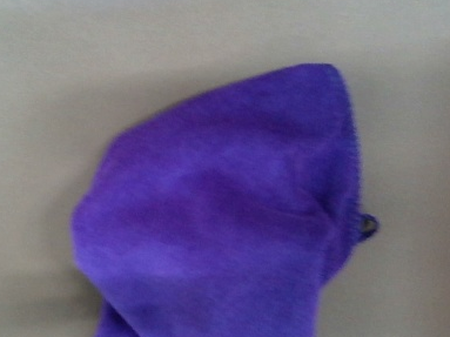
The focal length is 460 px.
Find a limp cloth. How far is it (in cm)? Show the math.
Position in the image: (217, 312)
Edges: (74, 254), (320, 291)
Span in pixels = sqrt((320 - 74)^2 + (291 - 254)^2) = 249 px
Actual span ≈ 10.3 cm
Depth = focal length * actual span / span in pixels = 460 * 10.3 / 249 = 19.0 cm
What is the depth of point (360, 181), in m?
0.21
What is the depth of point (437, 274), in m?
0.24
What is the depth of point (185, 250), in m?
0.18
